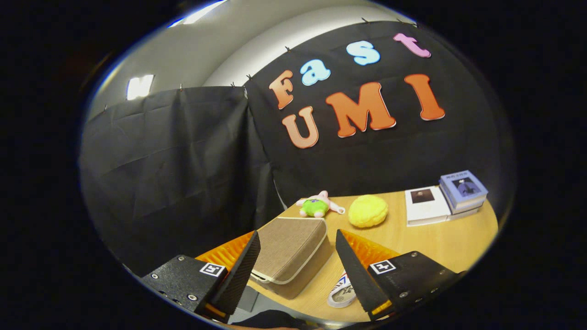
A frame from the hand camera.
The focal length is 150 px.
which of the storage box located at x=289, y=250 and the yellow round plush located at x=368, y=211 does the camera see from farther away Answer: yellow round plush
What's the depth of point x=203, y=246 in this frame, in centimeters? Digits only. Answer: 78.6
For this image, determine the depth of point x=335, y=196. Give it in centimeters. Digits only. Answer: 103.7
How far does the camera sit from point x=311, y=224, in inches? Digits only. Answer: 15.2
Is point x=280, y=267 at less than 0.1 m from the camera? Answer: No.
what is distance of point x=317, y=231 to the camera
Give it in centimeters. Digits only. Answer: 36.4
